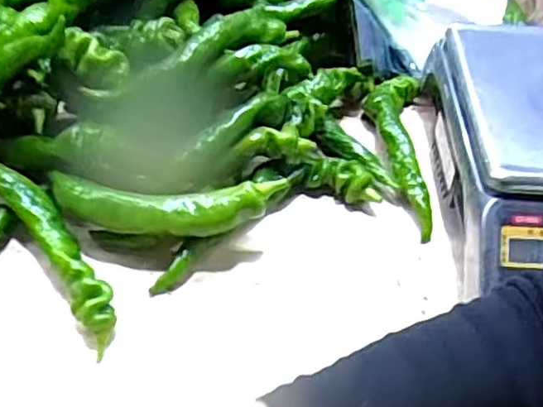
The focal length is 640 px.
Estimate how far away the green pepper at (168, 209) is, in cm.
53.4
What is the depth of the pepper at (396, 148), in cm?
65.5
